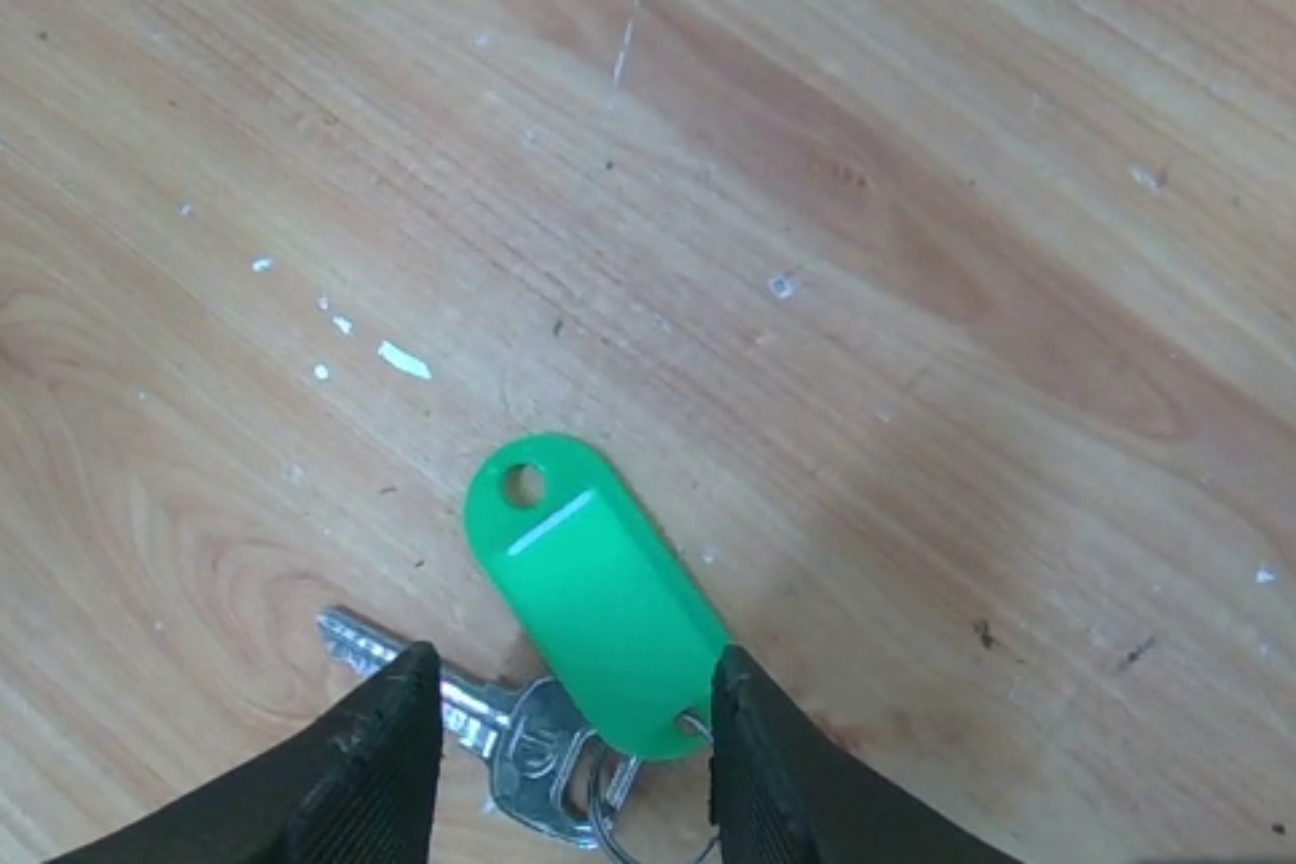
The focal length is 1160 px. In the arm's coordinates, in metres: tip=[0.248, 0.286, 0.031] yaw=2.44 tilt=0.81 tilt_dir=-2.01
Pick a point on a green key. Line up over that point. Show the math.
Green key: pixel (626, 634)
Where the gripper would land: (594, 658)
Error right in the picture ≈ 0.005 m
Error up in the picture ≈ 0.004 m
Picture right, in the arm's axes = (cos(yaw), sin(yaw)) = (cos(2.44), sin(2.44)) = (-0.764, 0.645)
Picture up, in the arm's axes = (-sin(yaw), cos(yaw)) = (-0.645, -0.764)
Move = error right · picture right + error up · picture up = 0.005 · (-0.764, 0.645) + 0.004 · (-0.645, -0.764) = (-0.006, 0.000) m
Target = tip + move = (0.248, 0.286) + (-0.006, 0.000) = (0.242, 0.286) m
Length of the move = √((-0.006)² + 0.000²) = 0.006 m
Lined up already (within 0.02 m)? 0.006 < 0.02, so yes
